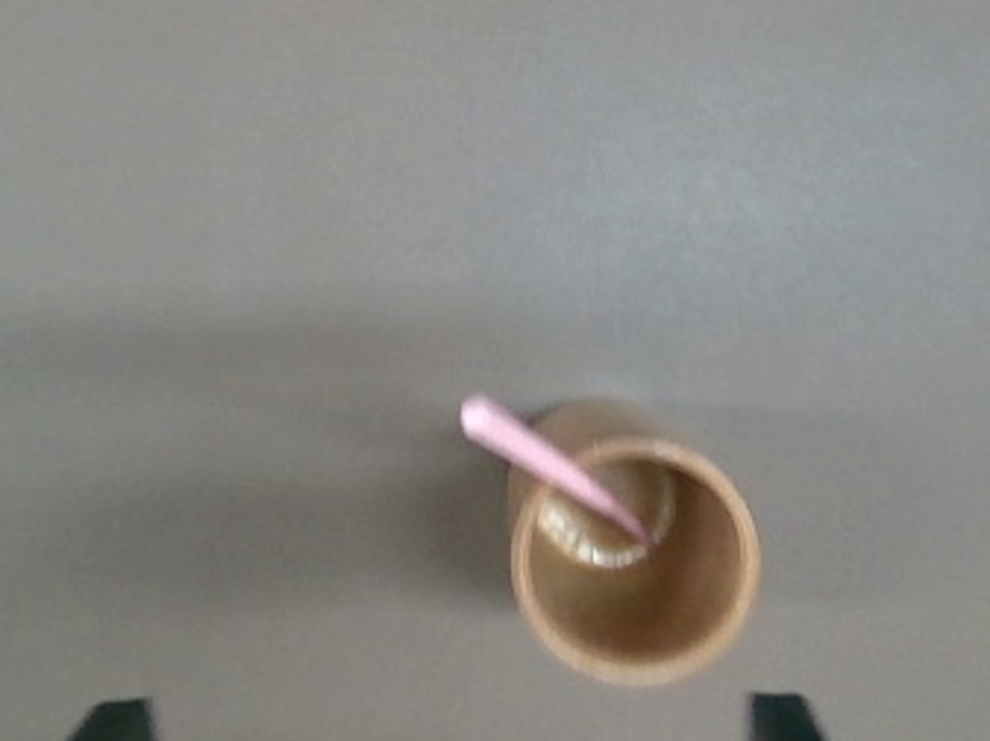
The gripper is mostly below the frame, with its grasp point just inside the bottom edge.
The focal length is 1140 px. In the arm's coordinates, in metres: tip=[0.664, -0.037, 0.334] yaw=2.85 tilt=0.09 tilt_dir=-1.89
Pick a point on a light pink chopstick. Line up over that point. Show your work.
Light pink chopstick: at (492, 424)
Going straight down, the gripper lands at: (494, 430)
Gap right in the image ≈ 0.002 m
Gap up in the image ≈ 0.024 m
Image right, in the arm's axes = (cos(yaw), sin(yaw)) = (cos(2.85), sin(2.85)) = (-0.958, 0.287)
Image up, in the arm's axes = (-sin(yaw), cos(yaw)) = (-0.287, -0.958)
Move = gap right * image right + gap up * image up = 0.002 * (-0.958, 0.287) + 0.024 * (-0.287, -0.958) = (-0.009, -0.022) m
Goal = tip + move = (0.664, -0.037) + (-0.009, -0.022) = (0.655, -0.059) m
Distance to move = sqrt((-0.009)^2 + (-0.022)^2) = 0.024 m
Lined up before moving (within 0.02 m)? 0.024 >= 0.02, so no
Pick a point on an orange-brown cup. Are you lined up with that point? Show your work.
Orange-brown cup: at (627, 616)
Going straight down, the gripper lands at: (494, 430)
Gap right in the image ≈ 0.051 m
Gap up in the image ≈ -0.065 m
Image right, in the arm's axes = (cos(yaw), sin(yaw)) = (cos(2.85), sin(2.85)) = (-0.958, 0.287)
Image up, in the arm's axes = (-sin(yaw), cos(yaw)) = (-0.287, -0.958)
Move = gap right * image right + gap up * image up = 0.051 * (-0.958, 0.287) + (-0.065) * (-0.287, -0.958) = (-0.030, 0.077) m
Goal = tip + move = (0.664, -0.037) + (-0.030, 0.077) = (0.634, 0.040) m
Distance to move = sqrt((-0.030)^2 + 0.077^2) = 0.083 m
Lined up (within 0.02 m)? 0.083 >= 0.02, so no
